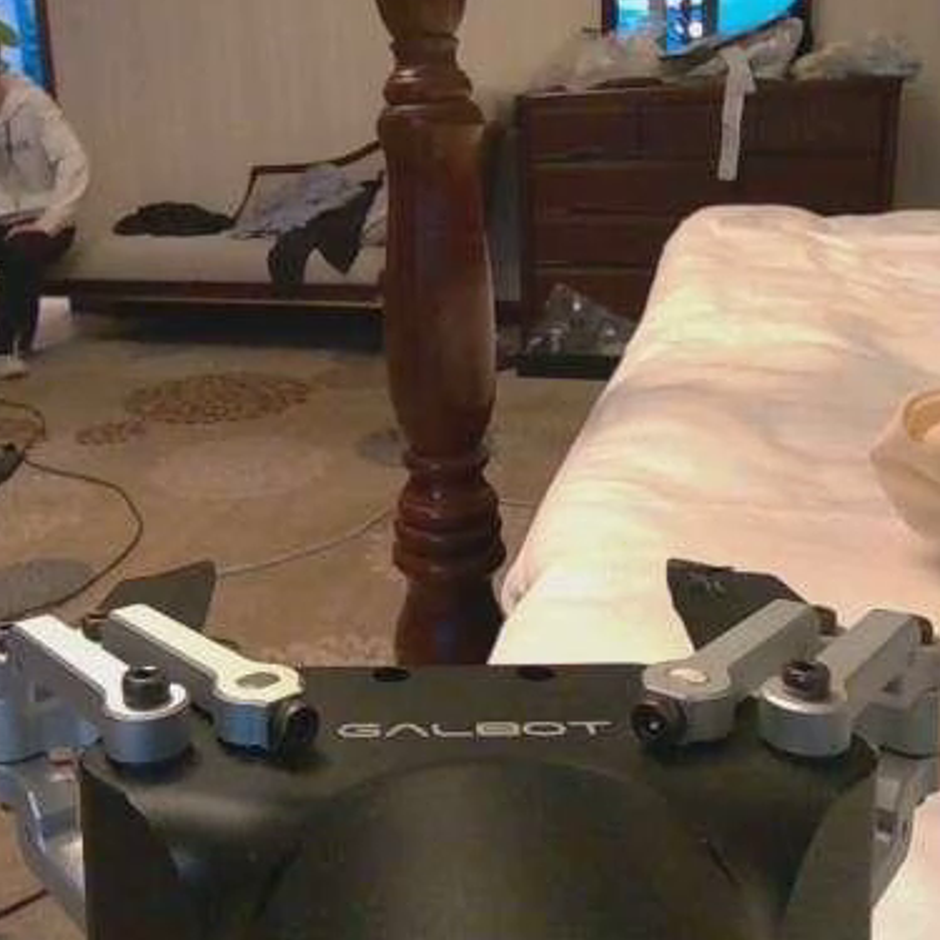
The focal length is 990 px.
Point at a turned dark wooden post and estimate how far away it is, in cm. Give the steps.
Position in the image: (439, 276)
Endpoints: (390, 202), (480, 198)
Span in the image = √((480 - 390)² + (202 - 198)²) = 90 px
True span ≈ 7.7 cm
Distance from the camera = focal length × true span / span in the image = 990 × 7.7 / 90 = 84.7 cm
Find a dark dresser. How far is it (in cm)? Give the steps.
Position in the image: (617, 164)
Endpoints: (522, 206), (890, 189)
Span in the image = √((890 - 522)² + (206 - 189)²) = 368 px
True span ≈ 114.8 cm
Distance from the camera = focal length × true span / span in the image = 990 × 114.8 / 368 = 308.8 cm
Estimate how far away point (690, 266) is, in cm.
130.4
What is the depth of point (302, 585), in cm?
183.1
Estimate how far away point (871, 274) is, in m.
1.166
